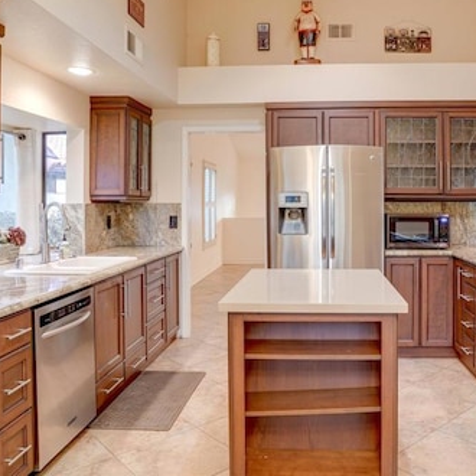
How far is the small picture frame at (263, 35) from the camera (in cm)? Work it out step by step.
Edges: (263, 22), (263, 51)
Physical size ≈ 28.5 cm
Apparent size = 51 − 22 = 29 px
Focal length ≈ 440 px
Distance = focal length × physical size ÷ apparent size = 440 × 28.5 ÷ 29 = 432.4 cm
